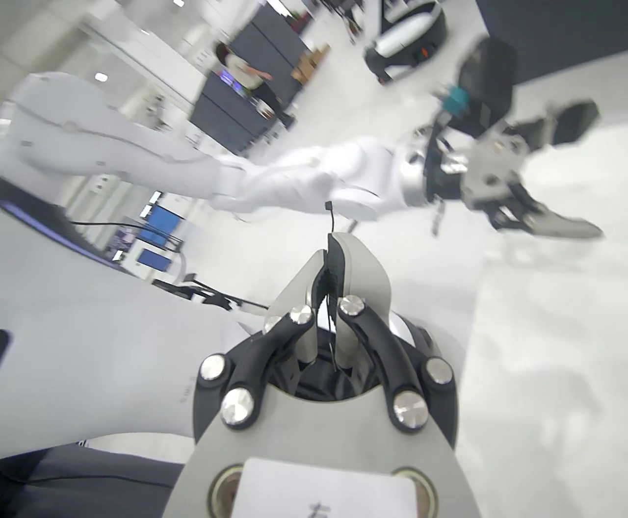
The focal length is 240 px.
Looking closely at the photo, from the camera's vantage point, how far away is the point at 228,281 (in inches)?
100.59

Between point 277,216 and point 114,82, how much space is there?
186.16 inches

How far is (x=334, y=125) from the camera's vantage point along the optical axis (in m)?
2.731

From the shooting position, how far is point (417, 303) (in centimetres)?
105.1

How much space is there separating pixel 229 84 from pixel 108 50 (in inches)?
98.63

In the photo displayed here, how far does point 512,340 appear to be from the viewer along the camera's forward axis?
0.266 meters

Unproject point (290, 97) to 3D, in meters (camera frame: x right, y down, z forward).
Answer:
(-0.652, -2.822, 4.329)

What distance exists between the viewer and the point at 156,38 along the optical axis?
393.2cm

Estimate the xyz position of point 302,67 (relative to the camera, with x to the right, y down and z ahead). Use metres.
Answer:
(-0.415, -3.334, 4.232)

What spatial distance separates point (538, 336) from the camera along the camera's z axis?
25.2cm

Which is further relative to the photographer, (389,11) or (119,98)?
(119,98)

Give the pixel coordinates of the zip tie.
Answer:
(329, 206)

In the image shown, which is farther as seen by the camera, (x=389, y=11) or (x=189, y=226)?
(x=189, y=226)

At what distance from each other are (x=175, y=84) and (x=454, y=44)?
4.911m

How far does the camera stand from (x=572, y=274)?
255 millimetres

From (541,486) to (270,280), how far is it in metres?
1.931

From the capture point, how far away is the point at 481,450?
238mm

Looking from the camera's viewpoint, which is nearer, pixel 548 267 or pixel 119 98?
pixel 548 267
